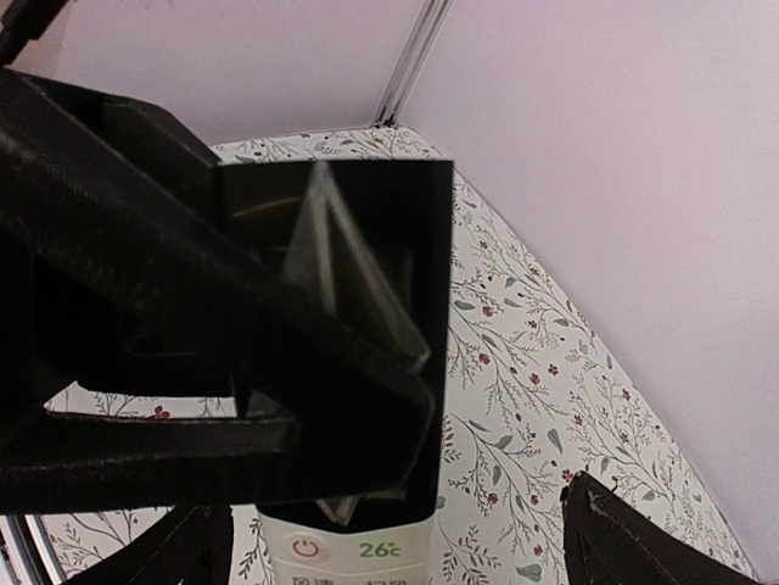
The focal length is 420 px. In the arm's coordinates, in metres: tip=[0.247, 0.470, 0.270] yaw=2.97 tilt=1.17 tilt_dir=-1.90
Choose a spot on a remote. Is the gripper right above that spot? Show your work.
Remote: at (366, 556)
Spot straight below the gripper: (285, 554)
Gap right in the image ≈ -0.017 m (measured in the arm's xy plane; from this camera angle, the point appears right of the landing spot)
Gap up in the image ≈ -0.016 m
Image right, in the arm's axes = (cos(yaw), sin(yaw)) = (cos(2.97), sin(2.97)) = (-0.985, 0.171)
Image up, in the arm's axes = (-sin(yaw), cos(yaw)) = (-0.171, -0.985)
Move = gap right × image right + gap up × image up = -0.017 × (-0.985, 0.171) + (-0.016) × (-0.171, -0.985) = (0.019, 0.013) m
Goal = tip + move = (0.247, 0.470) + (0.019, 0.013) = (0.266, 0.483) m
Length of the move = √(0.019² + 0.013²) = 0.023 m
Lined up (within 0.02 m)? 0.023 ≥ 0.02, so no
